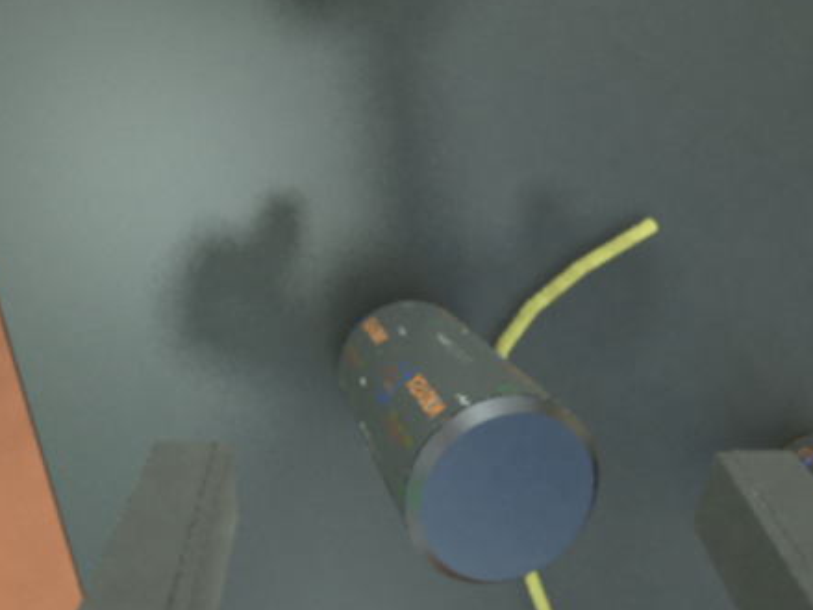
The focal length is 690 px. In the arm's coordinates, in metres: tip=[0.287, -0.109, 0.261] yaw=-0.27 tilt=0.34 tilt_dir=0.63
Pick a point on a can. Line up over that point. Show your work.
Can: at (465, 444)
Going straight down, the gripper lands at: (291, 233)
Gap right in the image ≈ 0.038 m
Gap up in the image ≈ -0.045 m
Image right, in the arm's axes = (cos(yaw), sin(yaw)) = (cos(-0.27), sin(-0.27)) = (0.964, -0.267)
Image up, in the arm's axes = (-sin(yaw), cos(yaw)) = (0.267, 0.964)
Move = gap right × image right + gap up × image up = 0.038 × (0.964, -0.267) + (-0.045) × (0.267, 0.964) = (0.025, -0.054) m
Goal = tip + move = (0.287, -0.109) + (0.025, -0.054) = (0.312, -0.163) m
Distance to move = √(0.025² + (-0.054)²) = 0.060 m
Lined up before moving (within 0.02 m)? 0.060 ≥ 0.02, so no
